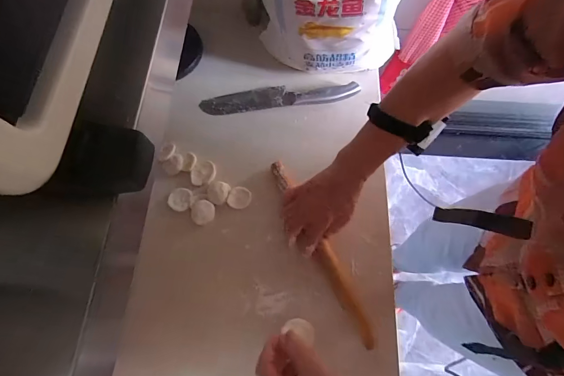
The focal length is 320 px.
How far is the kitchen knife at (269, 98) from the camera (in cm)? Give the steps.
Edges: (198, 106), (360, 88)
Real size across the line of sight: about 30.9 cm
Size in the image = sqrt((360 - 198)^2 + (106 - 88)^2) = 163 px
Distance from the camera = focal length * real size / size in the image = 320 * 30.9 / 163 = 60.7 cm
